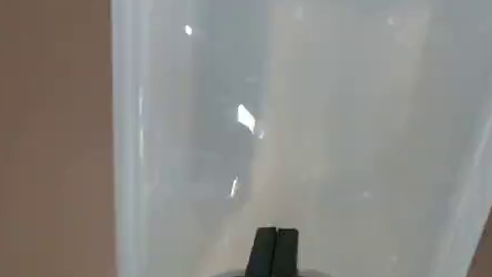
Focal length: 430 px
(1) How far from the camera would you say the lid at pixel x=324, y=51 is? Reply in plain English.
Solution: In camera coordinates, the lid has a depth of 25.8 cm.
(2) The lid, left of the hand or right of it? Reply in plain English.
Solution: To line up with the lid, the gripper must shift right.
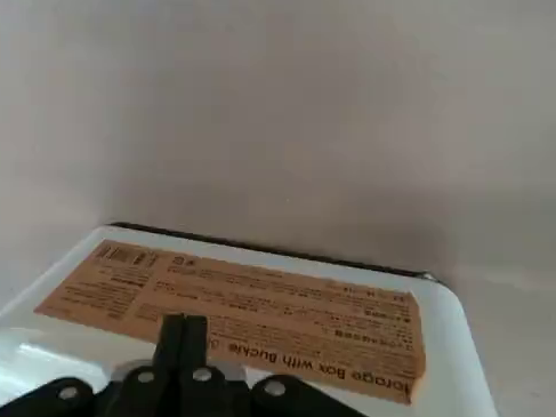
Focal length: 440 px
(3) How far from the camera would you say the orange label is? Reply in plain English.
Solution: In camera coordinates, the orange label has a depth of 19.1 cm.
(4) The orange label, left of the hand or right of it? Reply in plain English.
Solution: To line up with the orange label, the gripper must shift right.
